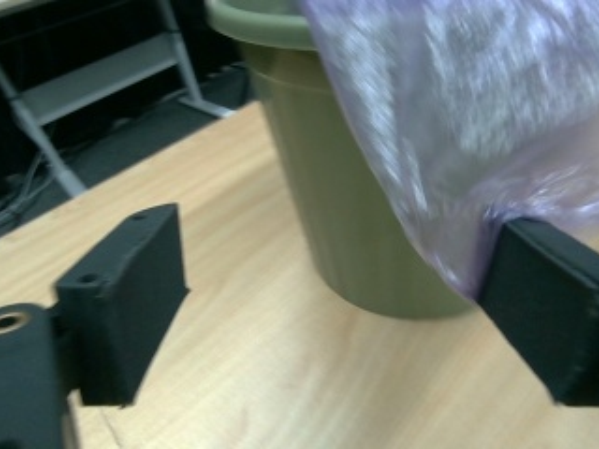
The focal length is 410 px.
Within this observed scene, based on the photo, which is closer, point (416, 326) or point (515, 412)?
point (515, 412)

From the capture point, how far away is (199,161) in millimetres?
472

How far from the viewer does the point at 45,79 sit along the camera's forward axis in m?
1.740

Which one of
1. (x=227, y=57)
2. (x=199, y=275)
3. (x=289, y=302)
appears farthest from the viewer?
(x=227, y=57)

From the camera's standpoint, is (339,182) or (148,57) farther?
(148,57)

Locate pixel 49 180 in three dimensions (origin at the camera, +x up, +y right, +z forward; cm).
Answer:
(19.4, -110.0, 177.2)

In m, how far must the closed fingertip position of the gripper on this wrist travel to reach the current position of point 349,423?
0.159

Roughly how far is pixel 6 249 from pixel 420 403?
41.2 centimetres

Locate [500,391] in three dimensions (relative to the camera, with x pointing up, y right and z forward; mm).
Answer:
(-95, 114, 230)

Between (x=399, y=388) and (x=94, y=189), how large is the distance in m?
0.393

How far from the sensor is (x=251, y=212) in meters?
0.386

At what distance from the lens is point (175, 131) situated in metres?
1.951

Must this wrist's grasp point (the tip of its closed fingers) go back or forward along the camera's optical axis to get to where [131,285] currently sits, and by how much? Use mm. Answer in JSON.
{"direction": "back", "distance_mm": 40}

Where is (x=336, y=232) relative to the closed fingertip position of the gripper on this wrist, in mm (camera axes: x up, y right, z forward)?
(2, 13, 128)

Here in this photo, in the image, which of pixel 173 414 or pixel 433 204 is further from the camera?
pixel 173 414

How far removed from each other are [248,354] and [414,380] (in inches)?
4.26

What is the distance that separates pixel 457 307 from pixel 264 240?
0.166 m

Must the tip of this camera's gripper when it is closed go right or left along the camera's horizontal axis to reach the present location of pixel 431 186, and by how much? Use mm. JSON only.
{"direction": "right", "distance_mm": 23}

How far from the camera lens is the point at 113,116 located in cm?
203.9

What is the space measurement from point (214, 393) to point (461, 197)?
0.707 feet

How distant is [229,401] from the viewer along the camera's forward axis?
0.825ft

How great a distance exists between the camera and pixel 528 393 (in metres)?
0.227

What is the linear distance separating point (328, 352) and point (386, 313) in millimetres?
47

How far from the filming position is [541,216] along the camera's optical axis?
0.100 m

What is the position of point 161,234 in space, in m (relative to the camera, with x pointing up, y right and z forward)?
(-0.002, -0.030, 0.088)

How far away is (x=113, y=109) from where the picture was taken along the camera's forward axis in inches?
79.82

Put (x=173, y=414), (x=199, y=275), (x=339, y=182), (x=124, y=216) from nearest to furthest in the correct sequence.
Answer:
(x=339, y=182) → (x=173, y=414) → (x=199, y=275) → (x=124, y=216)
